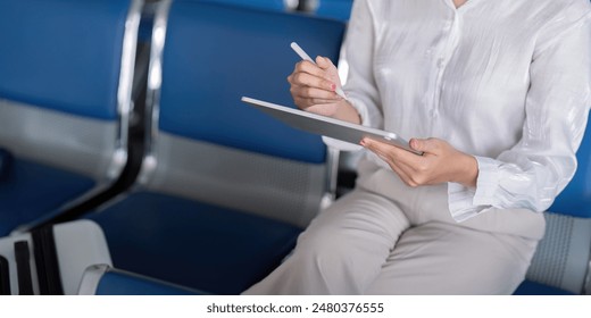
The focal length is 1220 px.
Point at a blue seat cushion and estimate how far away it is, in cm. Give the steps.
Pixel: (194, 242)
Opposite edges: (88, 215), (285, 253)
Size in the image = √((285 - 88)² + (253 - 215)²) = 201 px
Actual size ≈ 34.2 cm
Depth = focal length · actual size / size in the image = 1220 · 34.2 / 201 = 207.6 cm
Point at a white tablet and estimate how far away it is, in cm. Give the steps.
Pixel: (326, 124)
Opposite edges: (242, 99), (422, 153)
Size in the image = √((422 - 242)² + (153 - 99)²) = 188 px
Actual size ≈ 23.9 cm
Depth = focal length · actual size / size in the image = 1220 · 23.9 / 188 = 155.1 cm
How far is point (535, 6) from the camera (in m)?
1.713
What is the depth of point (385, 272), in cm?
173.3
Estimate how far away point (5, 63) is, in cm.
235.9
